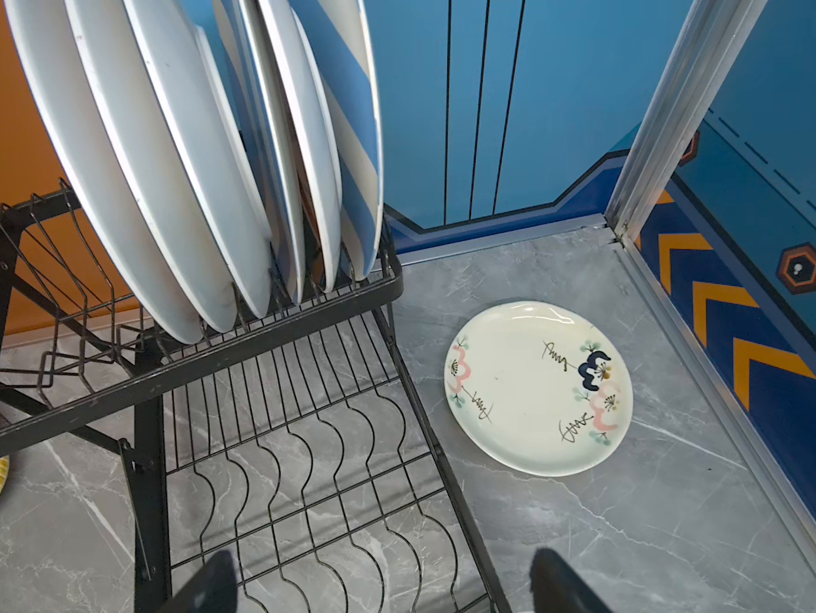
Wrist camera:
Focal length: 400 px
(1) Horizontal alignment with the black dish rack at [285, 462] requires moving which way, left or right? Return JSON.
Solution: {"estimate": "left"}
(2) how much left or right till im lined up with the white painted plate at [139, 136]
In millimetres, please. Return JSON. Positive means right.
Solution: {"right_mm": -94}
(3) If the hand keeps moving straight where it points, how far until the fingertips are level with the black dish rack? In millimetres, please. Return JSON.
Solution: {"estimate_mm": 279}
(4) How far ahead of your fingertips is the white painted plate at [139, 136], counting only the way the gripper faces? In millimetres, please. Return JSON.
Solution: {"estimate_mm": 115}
